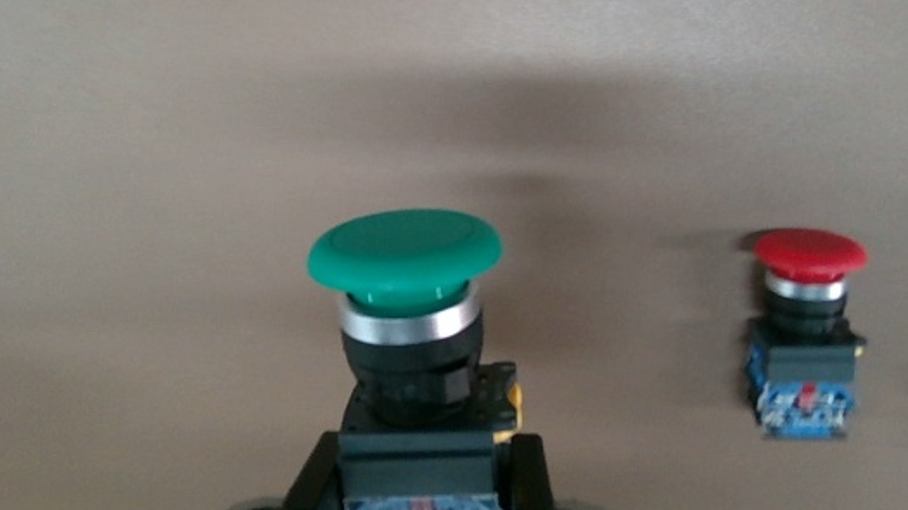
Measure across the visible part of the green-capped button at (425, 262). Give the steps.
Actual size ≈ 3.8 cm
Edge pixels: (308, 262), (493, 262)
Apparent size = 493 - 308 = 185 px
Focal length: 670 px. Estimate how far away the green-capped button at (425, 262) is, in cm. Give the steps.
Distance = focal length * actual size / apparent size = 670 * 3.8 / 185 = 13.8 cm
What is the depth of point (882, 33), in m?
0.248
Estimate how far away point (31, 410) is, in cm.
34.2
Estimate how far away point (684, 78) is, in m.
0.261
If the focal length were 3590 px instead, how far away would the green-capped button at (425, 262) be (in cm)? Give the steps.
Distance = focal length * actual size / apparent size = 3590 * 3.8 / 185 = 73.7 cm
